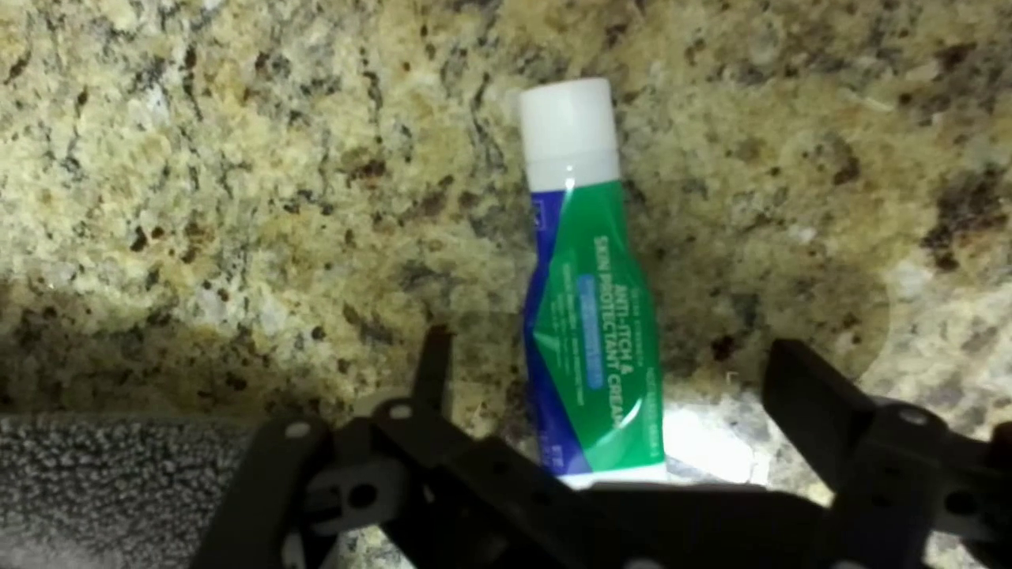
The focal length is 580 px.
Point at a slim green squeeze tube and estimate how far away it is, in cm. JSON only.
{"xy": [588, 310], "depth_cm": 14.7}
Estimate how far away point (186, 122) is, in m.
0.17
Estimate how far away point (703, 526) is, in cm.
8.7
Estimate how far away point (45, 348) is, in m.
0.19
